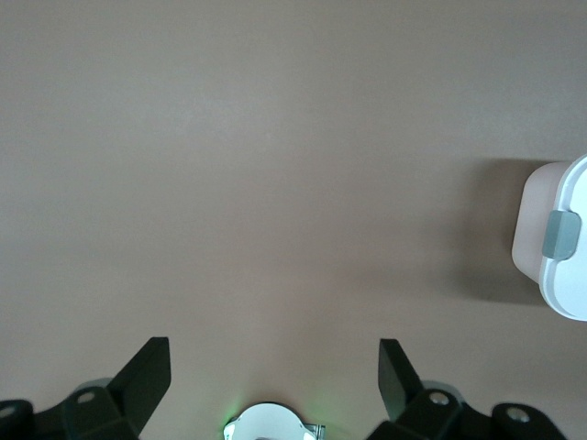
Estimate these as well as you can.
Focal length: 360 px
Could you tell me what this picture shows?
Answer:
A plain beige-grey surface with a white lidded container at the right edge, and two dark gripper fingers with a rounded white part between them at the bottom.
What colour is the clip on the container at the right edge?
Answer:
Greyish teal
Which has the larger depth value, the spot at <119, 407> or the spot at <235, 203>?
Answer:
the spot at <235, 203>
The spot at <563, 114> vs the box at <555, 239>: is the first one farther from the camera? (yes/no)
Answer:
yes
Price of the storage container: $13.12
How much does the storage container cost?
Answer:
$13.12
Can you tell if the spot at <481, 22> is closer to the camera than the spot at <106, 208>? (yes/no)
Answer:
yes
Estimate how far from the lens the spot at <436, 243> is.
Answer:
635 mm
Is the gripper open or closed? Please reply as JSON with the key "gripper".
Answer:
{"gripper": "open"}
